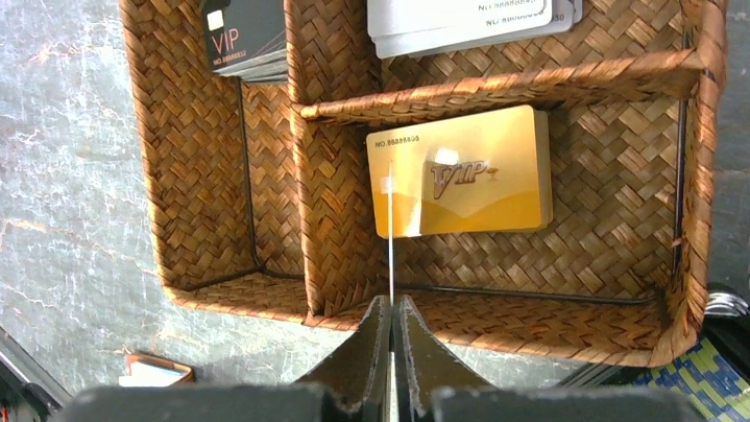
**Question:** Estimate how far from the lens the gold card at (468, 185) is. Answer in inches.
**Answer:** Measured from the camera, the gold card at (468, 185) is 8.5 in away.

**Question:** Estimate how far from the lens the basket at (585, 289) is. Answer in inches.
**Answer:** Measured from the camera, the basket at (585, 289) is 8.8 in away.

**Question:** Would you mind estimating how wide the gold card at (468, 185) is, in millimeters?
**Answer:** Measured across, the gold card at (468, 185) comes to 53 mm.

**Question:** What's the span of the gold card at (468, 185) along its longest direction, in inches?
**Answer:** The true length of the gold card at (468, 185), not its pixel size, is 3.5 in.

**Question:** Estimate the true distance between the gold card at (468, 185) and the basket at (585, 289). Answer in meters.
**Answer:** The estimated distance from the basket at (585, 289) to the gold card at (468, 185) is 0.079 m.

